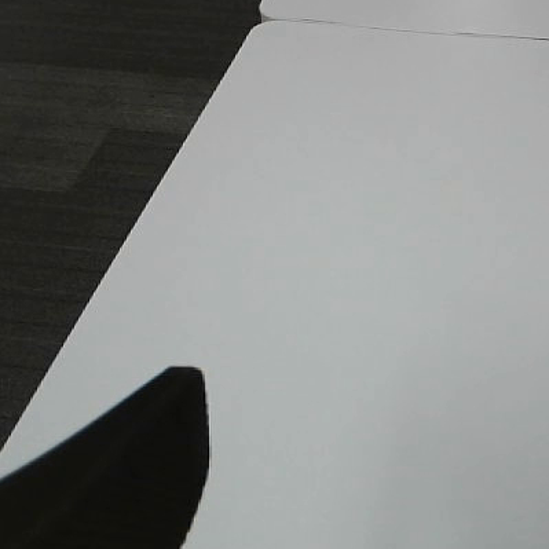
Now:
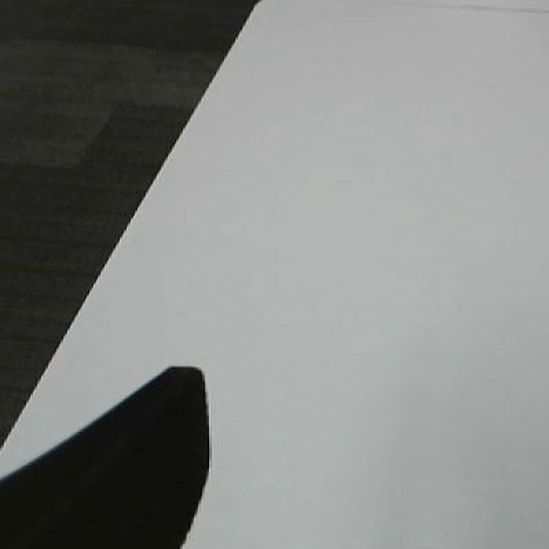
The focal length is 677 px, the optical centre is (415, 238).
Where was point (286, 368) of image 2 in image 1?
[276, 389]
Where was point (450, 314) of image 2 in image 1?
[439, 336]
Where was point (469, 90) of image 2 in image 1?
[459, 116]
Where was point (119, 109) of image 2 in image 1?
[112, 134]
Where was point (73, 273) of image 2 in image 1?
[63, 297]
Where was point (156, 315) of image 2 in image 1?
[146, 337]
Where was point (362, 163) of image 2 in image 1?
[353, 186]
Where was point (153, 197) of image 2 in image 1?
[145, 220]
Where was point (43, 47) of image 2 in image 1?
[37, 73]
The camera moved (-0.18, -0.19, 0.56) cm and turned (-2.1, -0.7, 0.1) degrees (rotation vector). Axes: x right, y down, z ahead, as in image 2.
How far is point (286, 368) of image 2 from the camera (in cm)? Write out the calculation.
Match in image 1: (276, 389)
Lens distortion: small
Corrected for the turn = (276, 389) rotated by (2.1, 0.7, -0.1) degrees = (286, 363)
Parallax in y = 363 - 368 = -5 px, too small to triangulate
Estimated depth ≈ 40.2 cm
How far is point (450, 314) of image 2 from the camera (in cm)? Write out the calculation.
Match in image 1: (439, 336)
Lens distortion: small
Corrected for the turn = (439, 336) rotated by (2.1, 0.7, -0.1) degrees = (447, 311)
Parallax in x = 447 - 450 = -3 px, too small to triangulate
Estimated depth ≈ 42.4 cm
